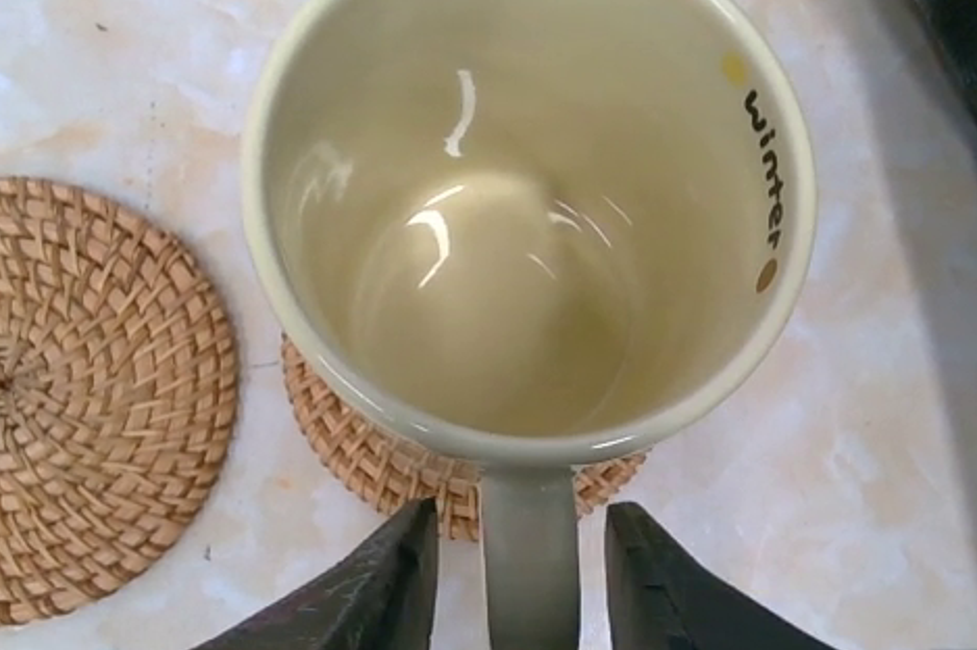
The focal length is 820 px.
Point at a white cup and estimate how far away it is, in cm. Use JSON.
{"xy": [532, 186], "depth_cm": 16.8}
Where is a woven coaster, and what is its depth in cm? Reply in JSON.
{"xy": [59, 373], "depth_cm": 19.2}
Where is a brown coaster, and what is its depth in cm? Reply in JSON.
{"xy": [384, 469], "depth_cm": 19.9}
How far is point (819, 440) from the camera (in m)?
0.219
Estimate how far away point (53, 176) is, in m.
0.203
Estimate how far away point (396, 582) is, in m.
0.108
